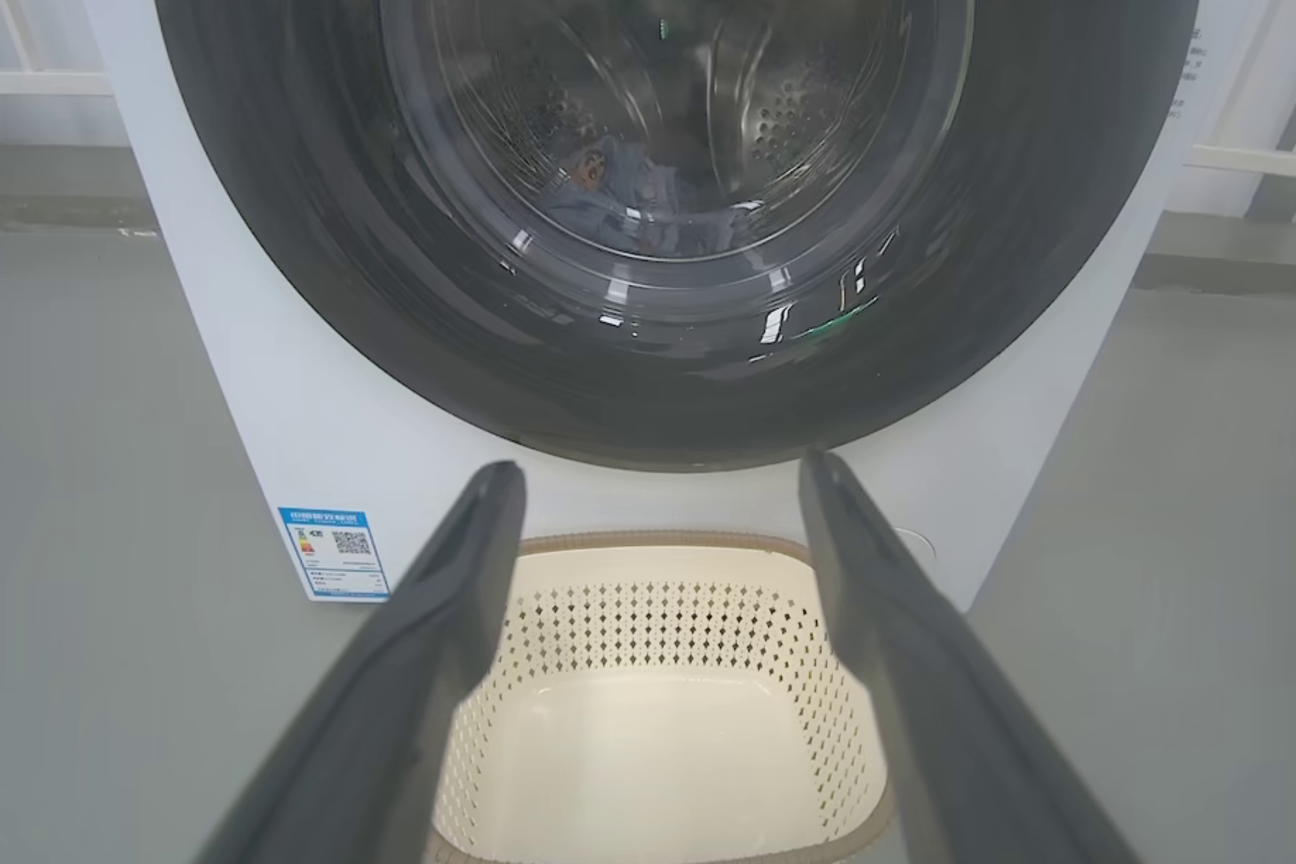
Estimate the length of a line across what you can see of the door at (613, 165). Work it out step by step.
True size ≈ 45.6 cm
Opposite edges: (212, 165), (1141, 165)
Size in pixels = 1141 - 212 = 929 px
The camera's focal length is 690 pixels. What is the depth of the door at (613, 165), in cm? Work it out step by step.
Depth = focal length × true size / size in pixels = 690 × 45.6 / 929 = 33.9 cm
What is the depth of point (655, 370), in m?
0.41
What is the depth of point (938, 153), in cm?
36.7
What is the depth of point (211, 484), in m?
0.68
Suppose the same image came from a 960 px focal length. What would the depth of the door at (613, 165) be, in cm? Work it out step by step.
Depth = focal length × true size / size in pixels = 960 × 45.6 / 929 = 47.1 cm
